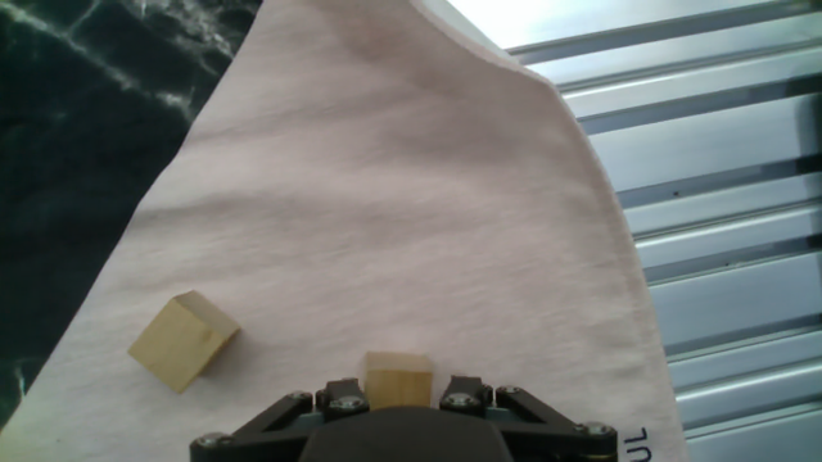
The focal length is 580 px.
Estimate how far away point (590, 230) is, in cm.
28.0
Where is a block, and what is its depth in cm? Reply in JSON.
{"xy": [193, 329], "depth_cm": 24.8}
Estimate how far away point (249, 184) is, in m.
0.276
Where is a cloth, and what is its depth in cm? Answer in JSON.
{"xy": [378, 207], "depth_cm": 28.0}
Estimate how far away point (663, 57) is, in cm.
29.1
